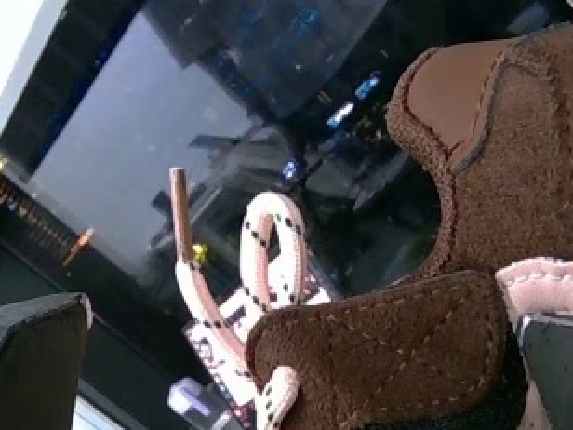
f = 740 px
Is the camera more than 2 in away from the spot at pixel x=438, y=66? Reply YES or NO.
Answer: YES
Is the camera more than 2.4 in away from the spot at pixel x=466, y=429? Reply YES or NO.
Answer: YES
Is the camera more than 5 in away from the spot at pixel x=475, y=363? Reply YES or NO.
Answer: NO
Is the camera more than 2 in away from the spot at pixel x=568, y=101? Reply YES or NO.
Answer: YES
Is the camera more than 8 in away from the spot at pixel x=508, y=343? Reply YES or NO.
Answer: NO
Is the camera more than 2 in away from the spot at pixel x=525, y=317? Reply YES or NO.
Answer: YES
